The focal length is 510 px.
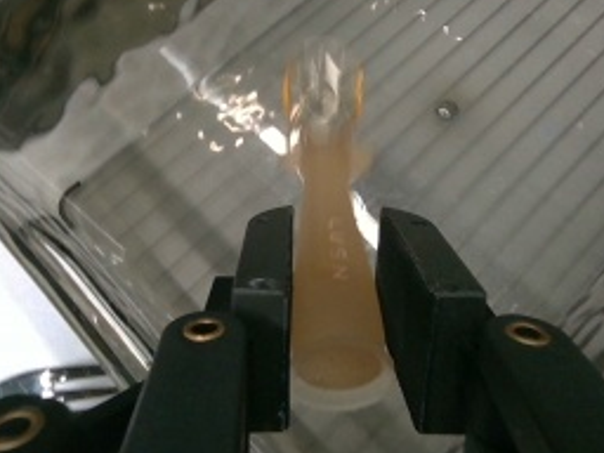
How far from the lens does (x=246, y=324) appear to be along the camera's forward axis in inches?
2.83

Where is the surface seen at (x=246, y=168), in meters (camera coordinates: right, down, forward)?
(-0.020, -0.021, 0.184)

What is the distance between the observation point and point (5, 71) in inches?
5.01

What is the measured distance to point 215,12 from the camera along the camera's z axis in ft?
0.569

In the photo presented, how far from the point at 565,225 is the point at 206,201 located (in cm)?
12.3

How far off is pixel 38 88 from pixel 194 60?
0.197 feet

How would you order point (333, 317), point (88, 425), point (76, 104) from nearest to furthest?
point (88, 425) < point (333, 317) < point (76, 104)

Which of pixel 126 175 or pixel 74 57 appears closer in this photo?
pixel 74 57

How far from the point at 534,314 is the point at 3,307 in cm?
17.5

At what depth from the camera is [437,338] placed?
0.071 meters

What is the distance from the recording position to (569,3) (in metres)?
0.205

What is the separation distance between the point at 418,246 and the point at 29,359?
5.56 inches

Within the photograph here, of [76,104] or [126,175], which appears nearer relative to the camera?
[76,104]

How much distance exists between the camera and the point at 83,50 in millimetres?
142

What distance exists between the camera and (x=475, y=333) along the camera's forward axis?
71 mm

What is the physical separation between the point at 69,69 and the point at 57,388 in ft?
0.323

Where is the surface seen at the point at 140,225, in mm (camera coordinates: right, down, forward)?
(-57, 0, 178)

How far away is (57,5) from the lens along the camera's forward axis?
12.5cm

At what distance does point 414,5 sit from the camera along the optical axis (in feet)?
0.673

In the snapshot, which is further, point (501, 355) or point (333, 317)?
point (333, 317)

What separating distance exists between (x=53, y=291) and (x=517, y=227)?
0.477 ft

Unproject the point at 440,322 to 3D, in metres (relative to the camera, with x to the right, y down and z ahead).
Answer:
(0.019, 0.013, 0.071)

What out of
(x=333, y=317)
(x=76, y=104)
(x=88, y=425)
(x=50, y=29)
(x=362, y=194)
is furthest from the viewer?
(x=362, y=194)
